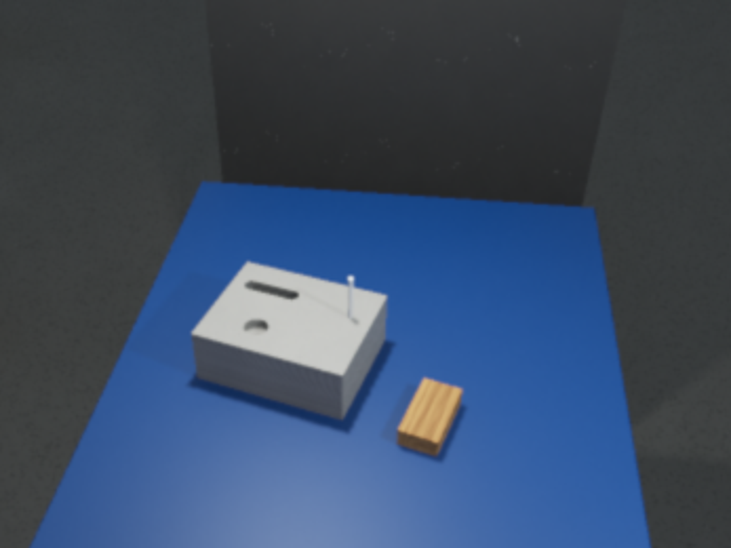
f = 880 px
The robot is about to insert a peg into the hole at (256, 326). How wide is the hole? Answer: 3 centimetres
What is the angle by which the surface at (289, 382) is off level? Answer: 90°
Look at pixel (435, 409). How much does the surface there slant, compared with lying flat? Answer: 0°
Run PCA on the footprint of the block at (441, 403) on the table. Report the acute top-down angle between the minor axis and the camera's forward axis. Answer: 68°
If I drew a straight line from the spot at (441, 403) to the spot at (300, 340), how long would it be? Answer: 16 centimetres
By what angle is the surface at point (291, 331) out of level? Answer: 0°
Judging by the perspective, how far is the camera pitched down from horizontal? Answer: 37°
